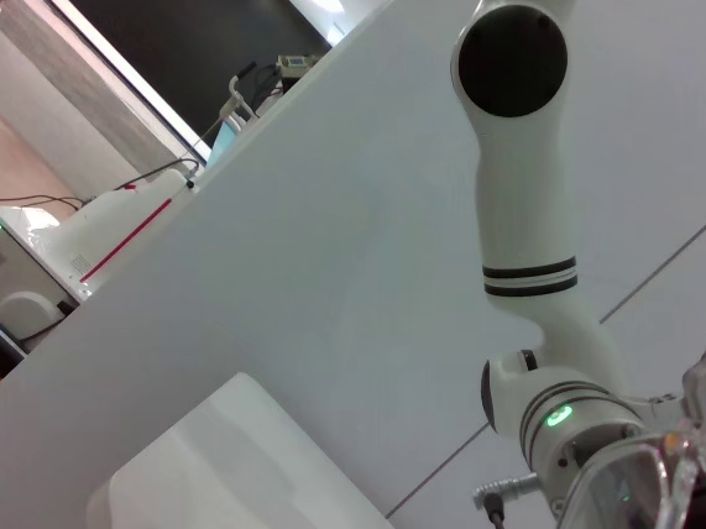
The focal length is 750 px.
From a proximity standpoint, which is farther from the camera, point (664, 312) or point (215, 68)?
point (215, 68)

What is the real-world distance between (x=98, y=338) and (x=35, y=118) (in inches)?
112.18

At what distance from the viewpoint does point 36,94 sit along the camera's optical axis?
3513 mm

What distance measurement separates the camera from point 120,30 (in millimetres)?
4252

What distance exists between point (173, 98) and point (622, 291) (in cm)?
386.0

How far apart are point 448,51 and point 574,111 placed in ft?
0.45

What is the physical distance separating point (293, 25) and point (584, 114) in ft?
11.94

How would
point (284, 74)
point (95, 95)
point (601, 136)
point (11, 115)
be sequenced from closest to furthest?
1. point (601, 136)
2. point (284, 74)
3. point (11, 115)
4. point (95, 95)

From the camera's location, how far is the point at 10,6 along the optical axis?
405.9cm

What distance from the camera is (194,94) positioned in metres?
4.23

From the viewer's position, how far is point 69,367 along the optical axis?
30.97 inches

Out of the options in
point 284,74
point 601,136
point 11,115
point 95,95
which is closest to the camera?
point 601,136

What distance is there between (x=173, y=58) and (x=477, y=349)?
385.4 centimetres

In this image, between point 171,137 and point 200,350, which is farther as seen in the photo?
point 171,137

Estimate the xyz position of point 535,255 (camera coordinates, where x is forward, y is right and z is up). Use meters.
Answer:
(0.428, 0.105, 0.005)

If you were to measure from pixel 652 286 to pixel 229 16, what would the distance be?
382.1 centimetres

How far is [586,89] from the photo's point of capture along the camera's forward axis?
729 millimetres

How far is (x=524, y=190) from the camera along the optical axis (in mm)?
421

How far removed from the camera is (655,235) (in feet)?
2.40

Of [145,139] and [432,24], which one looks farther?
[145,139]

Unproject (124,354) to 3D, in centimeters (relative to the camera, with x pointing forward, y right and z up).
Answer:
(78.0, -23.6, -9.3)

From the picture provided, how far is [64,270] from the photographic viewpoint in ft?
6.04

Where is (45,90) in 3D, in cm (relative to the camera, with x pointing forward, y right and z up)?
(361.9, -145.8, 82.3)
